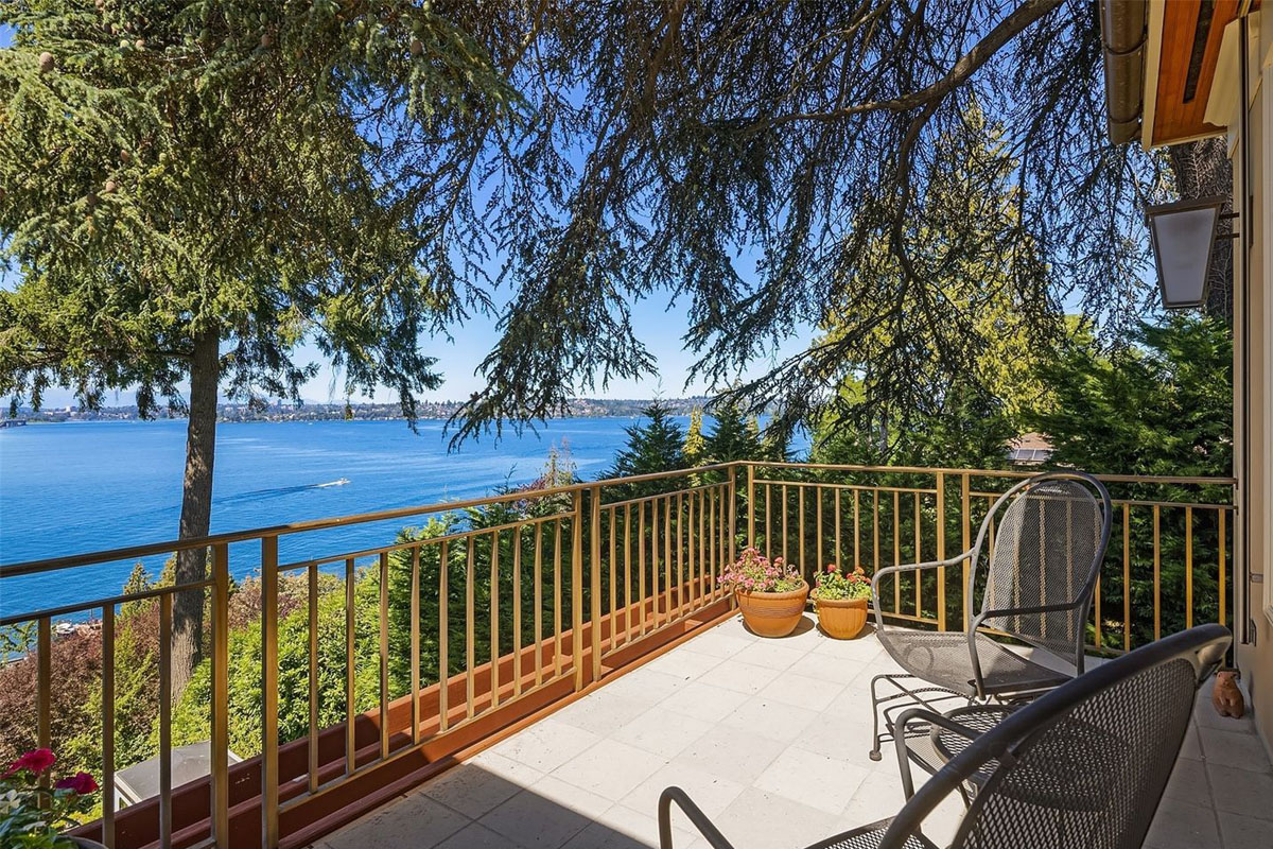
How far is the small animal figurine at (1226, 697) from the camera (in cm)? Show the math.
Opposite edges: (1226, 669), (1233, 718)
Actual size ≈ 21.5 cm
Size in pixels = sqrt((1233 - 1226)^2 + (718 - 669)^2) = 49 px
Focal length ≈ 690 px
Distance from the camera = focal length * actual size / size in pixels = 690 * 21.5 / 49 = 302.8 cm
